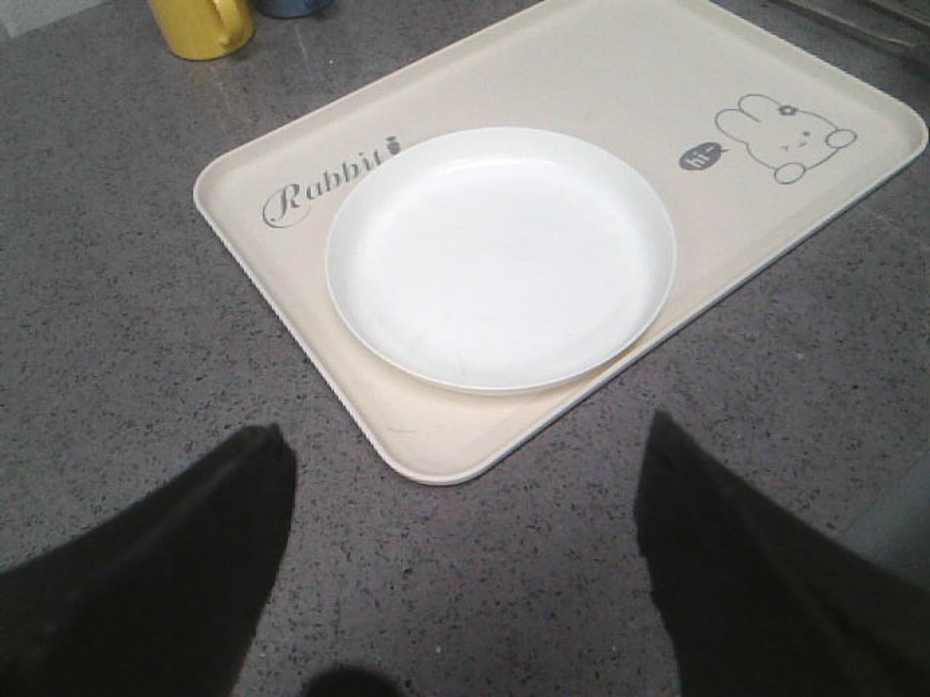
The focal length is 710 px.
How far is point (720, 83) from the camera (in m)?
0.472
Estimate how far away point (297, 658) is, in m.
0.282
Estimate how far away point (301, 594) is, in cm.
29.6
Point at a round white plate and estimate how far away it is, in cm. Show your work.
Pixel: (502, 257)
Opposite edges: (326, 259), (673, 259)
Apparent size = 673 - 326 = 347 px
Physical size: about 18.2 cm
Depth = focal length * physical size / apparent size = 710 * 18.2 / 347 = 37.2 cm
